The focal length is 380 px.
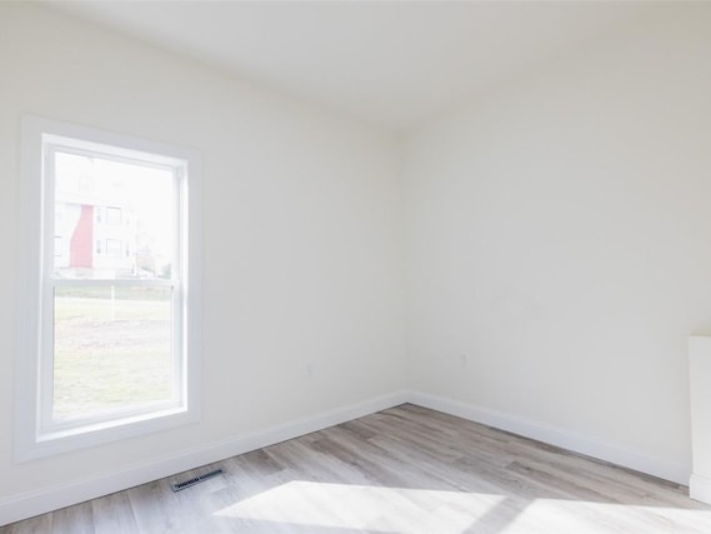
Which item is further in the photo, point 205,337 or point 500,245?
point 500,245

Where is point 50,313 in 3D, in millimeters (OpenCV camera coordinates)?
(-1813, 274, 2256)

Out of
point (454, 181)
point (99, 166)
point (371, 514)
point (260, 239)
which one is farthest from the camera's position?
point (454, 181)

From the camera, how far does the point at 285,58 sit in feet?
9.13

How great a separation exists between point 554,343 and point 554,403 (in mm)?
457

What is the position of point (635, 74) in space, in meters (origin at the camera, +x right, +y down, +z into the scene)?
(1.85, -1.27, 2.57)

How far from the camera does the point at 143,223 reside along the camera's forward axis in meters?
2.67

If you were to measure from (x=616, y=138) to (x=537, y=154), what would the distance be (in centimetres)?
55

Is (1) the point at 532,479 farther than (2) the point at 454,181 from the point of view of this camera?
No

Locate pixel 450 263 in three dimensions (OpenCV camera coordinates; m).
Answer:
(0.92, -0.04, 3.74)

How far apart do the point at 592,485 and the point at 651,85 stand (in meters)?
2.54

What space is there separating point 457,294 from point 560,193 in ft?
4.07

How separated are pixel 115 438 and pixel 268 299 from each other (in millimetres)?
1342

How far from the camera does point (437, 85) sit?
328 cm

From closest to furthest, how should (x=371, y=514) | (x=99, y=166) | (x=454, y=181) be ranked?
(x=371, y=514)
(x=99, y=166)
(x=454, y=181)

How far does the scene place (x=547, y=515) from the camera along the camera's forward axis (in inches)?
80.5

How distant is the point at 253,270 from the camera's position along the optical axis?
3031mm

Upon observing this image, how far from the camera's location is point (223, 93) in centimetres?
291

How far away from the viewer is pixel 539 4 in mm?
2365

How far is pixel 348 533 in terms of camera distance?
1.94 metres

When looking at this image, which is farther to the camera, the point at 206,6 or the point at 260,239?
the point at 260,239

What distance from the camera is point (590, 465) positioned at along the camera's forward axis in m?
2.59

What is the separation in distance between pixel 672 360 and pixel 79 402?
3678 mm
